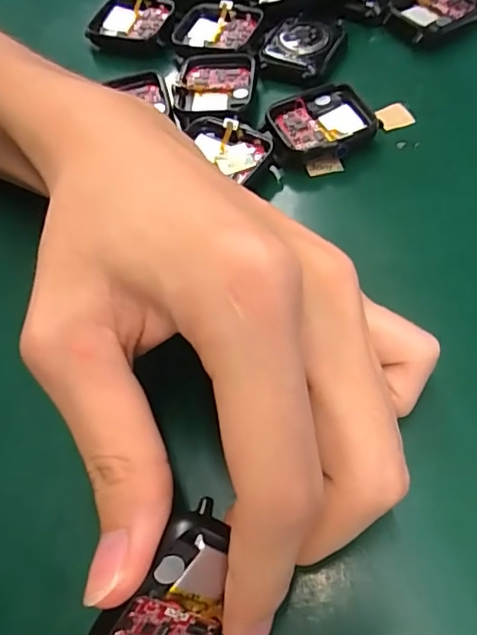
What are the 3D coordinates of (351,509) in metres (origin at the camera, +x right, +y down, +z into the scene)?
(0.027, 0.046, 0.111)

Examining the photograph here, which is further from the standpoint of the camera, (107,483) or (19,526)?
(19,526)

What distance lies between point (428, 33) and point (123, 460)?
25.7cm

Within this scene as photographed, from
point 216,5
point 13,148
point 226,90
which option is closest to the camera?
point 13,148

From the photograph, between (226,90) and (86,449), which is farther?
(226,90)

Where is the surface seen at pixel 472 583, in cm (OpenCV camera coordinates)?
(13.0, 14.8, 25.3)

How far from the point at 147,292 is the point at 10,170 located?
0.368 feet

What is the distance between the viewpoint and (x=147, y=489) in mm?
111

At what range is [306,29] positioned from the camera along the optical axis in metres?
0.268

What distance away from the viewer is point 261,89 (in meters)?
0.261

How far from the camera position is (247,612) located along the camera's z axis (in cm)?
11.1

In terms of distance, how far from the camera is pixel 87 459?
11.7cm

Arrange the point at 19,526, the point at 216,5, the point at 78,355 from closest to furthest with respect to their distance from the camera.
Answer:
the point at 78,355 < the point at 19,526 < the point at 216,5

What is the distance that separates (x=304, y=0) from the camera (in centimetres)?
28.0

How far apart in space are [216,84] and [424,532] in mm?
264

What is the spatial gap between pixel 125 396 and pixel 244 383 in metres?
0.036

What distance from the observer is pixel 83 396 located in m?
0.119

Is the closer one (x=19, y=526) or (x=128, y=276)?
(x=128, y=276)

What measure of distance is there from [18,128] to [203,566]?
0.477ft

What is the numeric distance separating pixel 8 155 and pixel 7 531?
0.424 ft

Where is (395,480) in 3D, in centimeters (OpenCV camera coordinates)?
(3.6, 3.8, 10.9)

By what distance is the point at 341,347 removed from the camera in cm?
11.5

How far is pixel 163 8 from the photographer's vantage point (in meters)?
0.293
